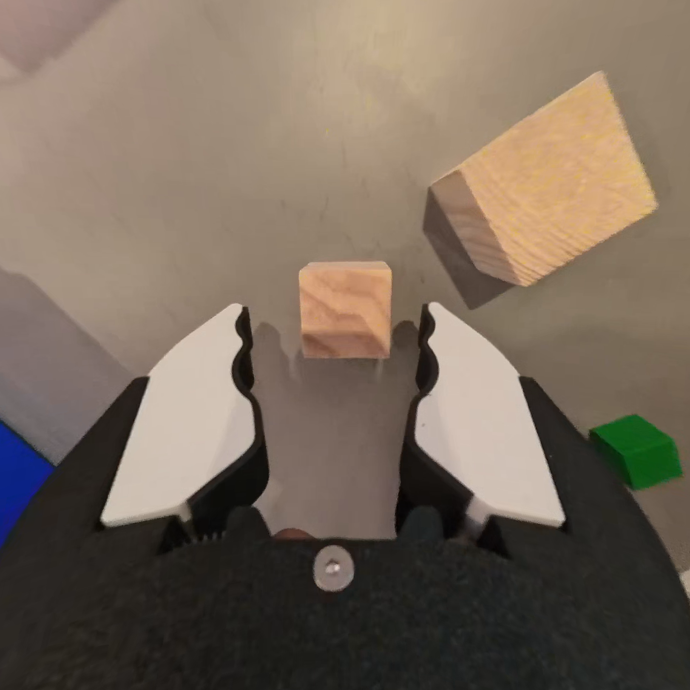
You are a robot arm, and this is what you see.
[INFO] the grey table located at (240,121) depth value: 15.6 cm
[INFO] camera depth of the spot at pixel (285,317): 18.7 cm
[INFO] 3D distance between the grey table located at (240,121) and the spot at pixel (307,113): 3.2 cm
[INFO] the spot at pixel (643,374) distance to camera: 19.3 cm
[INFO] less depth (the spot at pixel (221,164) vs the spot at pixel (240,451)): the spot at pixel (240,451)
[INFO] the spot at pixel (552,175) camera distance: 11.6 cm
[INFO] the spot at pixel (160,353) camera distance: 19.6 cm
